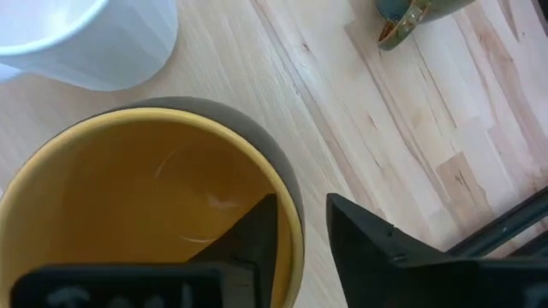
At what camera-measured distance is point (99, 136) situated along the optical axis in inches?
3.59

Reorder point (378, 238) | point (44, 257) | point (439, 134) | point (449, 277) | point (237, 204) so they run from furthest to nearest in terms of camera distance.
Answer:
point (439, 134), point (237, 204), point (44, 257), point (378, 238), point (449, 277)

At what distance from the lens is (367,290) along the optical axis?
70mm

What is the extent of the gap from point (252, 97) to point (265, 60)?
0.048 meters

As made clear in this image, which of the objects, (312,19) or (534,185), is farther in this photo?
(534,185)

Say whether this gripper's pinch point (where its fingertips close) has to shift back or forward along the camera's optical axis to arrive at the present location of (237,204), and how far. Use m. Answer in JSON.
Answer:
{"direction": "forward", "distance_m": 0.052}

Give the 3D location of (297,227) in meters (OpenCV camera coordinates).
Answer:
(0.007, 0.021, 0.083)

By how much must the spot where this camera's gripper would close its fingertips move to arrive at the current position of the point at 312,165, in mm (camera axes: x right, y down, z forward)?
(36, -7, 233)

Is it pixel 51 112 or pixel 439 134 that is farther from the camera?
pixel 439 134

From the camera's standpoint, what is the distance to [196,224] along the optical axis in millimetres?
156

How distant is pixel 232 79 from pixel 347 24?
157 millimetres

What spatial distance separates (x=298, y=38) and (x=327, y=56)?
0.136ft

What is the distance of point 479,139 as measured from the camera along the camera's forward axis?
1.192ft

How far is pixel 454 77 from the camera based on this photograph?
14.01 inches

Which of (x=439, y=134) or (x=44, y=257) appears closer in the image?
(x=44, y=257)

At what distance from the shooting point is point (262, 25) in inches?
12.94

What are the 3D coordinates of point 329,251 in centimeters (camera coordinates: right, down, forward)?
(6.8, 11.9, 34.8)

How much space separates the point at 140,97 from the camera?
31.8 centimetres

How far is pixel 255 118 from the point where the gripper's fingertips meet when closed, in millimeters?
234

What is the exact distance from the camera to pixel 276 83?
33.3 centimetres

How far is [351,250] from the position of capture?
79mm

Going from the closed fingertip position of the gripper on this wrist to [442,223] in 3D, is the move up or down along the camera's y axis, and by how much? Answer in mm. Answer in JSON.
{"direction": "down", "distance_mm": 70}

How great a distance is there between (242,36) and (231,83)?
0.188 feet

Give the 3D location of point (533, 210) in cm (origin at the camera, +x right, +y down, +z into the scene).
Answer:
(33.9, 7.2, 36.1)

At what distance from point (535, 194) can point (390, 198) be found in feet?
0.677

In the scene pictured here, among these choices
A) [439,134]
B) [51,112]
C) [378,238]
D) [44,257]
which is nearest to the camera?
[378,238]

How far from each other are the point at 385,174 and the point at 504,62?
0.218 m
